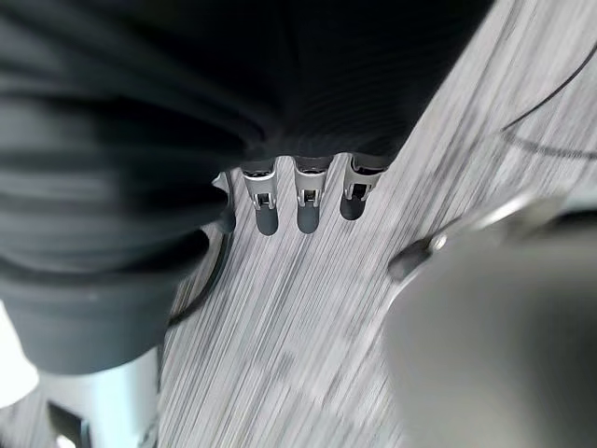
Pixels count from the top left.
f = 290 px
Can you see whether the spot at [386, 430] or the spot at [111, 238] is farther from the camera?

spot at [386, 430]

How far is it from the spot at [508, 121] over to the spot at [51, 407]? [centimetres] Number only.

71.6

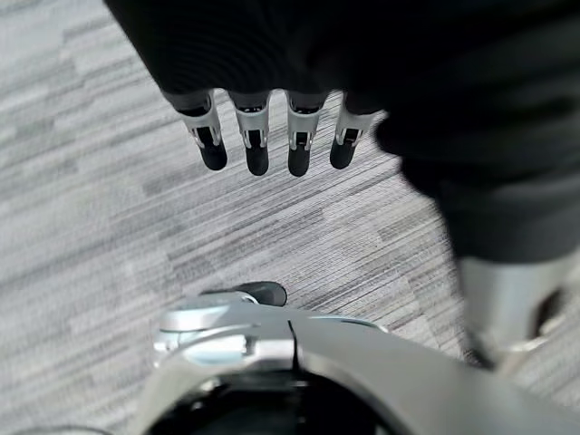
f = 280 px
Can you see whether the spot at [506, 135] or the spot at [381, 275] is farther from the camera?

spot at [381, 275]

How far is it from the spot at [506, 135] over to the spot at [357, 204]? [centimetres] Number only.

53.4

